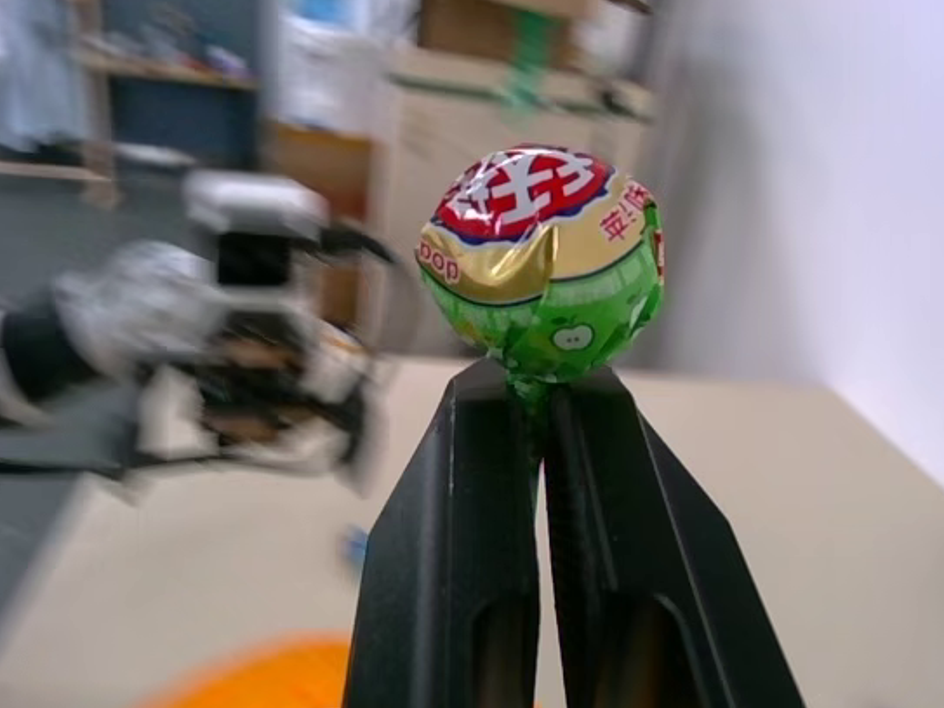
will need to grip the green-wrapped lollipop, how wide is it 2.8 cm
